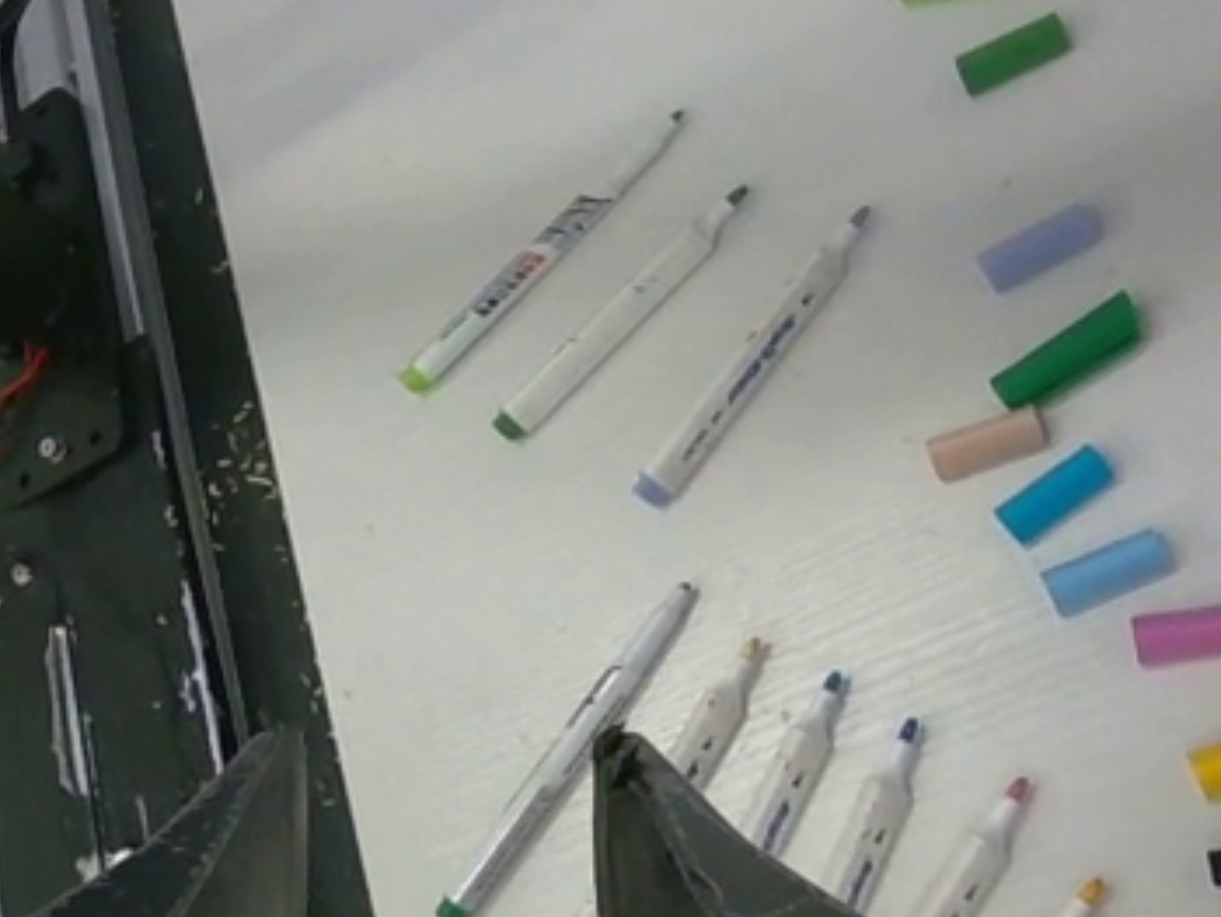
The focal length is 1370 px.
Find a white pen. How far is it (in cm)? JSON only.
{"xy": [587, 210], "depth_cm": 46.7}
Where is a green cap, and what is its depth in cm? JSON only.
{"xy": [1107, 329], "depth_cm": 36.8}
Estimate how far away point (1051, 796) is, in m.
0.36
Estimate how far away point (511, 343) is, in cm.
47.6
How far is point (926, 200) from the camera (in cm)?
41.2
